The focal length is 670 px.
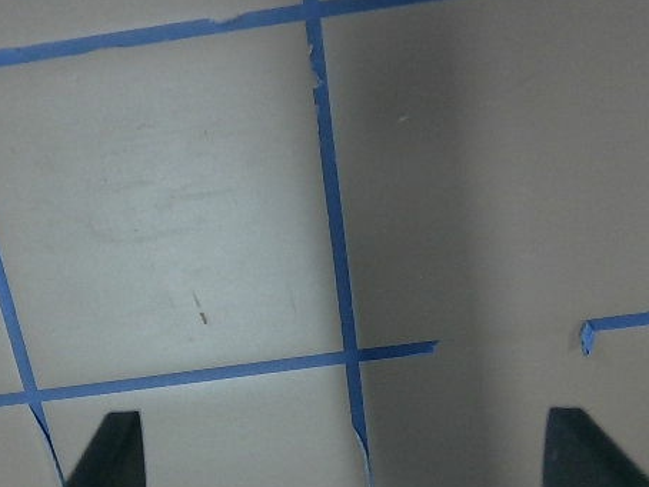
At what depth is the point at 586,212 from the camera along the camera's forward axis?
464 mm

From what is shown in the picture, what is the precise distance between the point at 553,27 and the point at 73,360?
0.398m

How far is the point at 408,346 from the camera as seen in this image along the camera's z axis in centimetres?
48.7

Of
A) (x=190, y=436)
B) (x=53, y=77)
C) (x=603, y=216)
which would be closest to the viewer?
(x=53, y=77)

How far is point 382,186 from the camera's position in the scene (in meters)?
0.454

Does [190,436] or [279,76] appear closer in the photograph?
[279,76]

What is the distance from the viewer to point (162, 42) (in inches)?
16.67

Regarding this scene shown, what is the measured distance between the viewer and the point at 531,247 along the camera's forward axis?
46.9cm

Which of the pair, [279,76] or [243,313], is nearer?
[279,76]

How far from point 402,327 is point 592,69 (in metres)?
0.211

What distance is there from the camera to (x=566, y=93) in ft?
1.448

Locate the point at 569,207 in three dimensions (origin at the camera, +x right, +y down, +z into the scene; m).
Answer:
(0.166, -0.024, 0.462)

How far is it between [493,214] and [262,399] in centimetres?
21.3

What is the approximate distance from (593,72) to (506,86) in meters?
0.056

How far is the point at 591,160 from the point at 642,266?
0.284 ft

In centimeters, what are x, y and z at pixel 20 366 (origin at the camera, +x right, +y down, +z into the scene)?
(-22.4, 9.1, 48.1)

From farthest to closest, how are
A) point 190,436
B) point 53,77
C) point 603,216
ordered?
1. point 190,436
2. point 603,216
3. point 53,77

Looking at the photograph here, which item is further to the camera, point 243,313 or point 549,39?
point 243,313

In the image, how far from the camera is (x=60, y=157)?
1.444 feet

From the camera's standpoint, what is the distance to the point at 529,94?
1.446 feet

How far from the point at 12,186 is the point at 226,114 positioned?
15.4 cm

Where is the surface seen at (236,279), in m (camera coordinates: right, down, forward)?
(-0.062, 0.025, 0.468)

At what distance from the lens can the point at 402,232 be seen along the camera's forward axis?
1.519 feet
